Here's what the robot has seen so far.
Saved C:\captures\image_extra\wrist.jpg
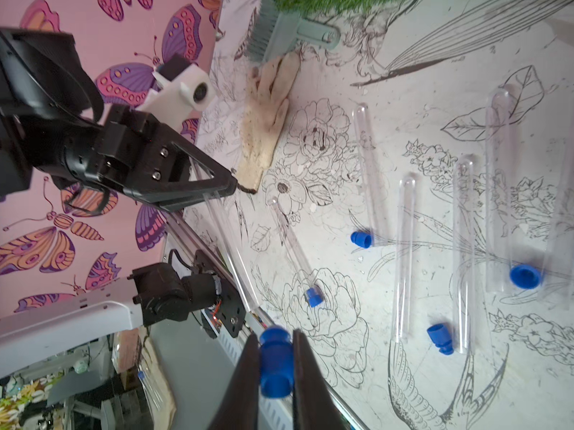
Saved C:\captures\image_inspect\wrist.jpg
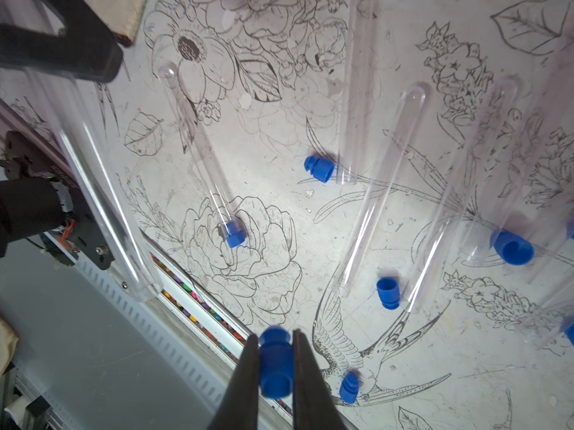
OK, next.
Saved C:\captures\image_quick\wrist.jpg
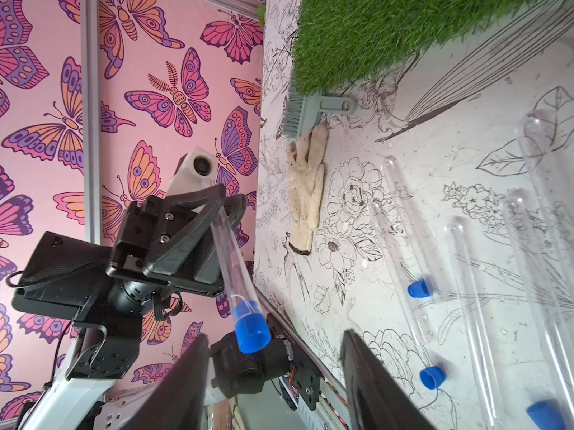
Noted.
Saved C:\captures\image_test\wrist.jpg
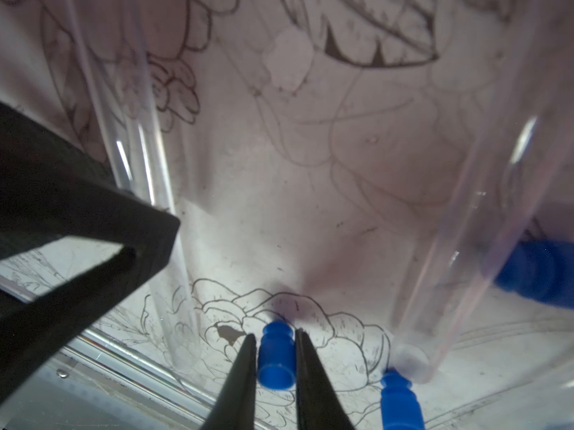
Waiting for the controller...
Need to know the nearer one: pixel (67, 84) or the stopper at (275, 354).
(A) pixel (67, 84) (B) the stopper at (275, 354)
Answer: A
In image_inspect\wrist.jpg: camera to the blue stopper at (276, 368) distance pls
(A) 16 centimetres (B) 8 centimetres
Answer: B
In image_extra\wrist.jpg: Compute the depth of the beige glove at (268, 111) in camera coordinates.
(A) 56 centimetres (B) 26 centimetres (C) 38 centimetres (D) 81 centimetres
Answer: C
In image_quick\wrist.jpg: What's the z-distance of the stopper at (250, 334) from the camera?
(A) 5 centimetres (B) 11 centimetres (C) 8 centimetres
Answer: B
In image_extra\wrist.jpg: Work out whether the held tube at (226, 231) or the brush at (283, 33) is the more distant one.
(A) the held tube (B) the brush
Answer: A
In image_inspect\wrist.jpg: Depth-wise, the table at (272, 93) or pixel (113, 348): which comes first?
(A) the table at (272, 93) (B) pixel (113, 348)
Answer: A
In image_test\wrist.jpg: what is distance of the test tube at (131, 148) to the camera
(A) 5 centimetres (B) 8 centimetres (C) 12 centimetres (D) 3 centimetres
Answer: B
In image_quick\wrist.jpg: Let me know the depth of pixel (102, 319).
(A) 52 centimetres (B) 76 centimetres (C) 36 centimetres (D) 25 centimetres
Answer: D
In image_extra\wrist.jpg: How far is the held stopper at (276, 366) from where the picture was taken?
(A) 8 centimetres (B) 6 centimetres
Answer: A
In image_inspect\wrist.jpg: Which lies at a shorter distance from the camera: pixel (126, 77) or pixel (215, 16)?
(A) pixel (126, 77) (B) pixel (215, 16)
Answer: B
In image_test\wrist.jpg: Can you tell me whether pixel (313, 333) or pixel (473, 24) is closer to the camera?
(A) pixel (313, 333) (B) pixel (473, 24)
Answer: B
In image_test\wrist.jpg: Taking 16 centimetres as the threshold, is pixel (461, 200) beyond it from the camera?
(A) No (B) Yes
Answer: A
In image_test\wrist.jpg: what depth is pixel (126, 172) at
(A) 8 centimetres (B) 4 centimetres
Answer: A
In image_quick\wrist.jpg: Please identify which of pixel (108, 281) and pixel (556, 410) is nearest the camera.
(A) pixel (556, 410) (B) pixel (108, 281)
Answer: A
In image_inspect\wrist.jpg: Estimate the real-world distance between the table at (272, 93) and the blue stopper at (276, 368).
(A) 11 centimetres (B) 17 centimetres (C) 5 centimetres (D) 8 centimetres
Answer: B
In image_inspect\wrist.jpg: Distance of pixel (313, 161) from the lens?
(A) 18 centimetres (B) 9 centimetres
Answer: A
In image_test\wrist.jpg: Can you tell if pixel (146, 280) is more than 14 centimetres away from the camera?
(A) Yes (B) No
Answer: B
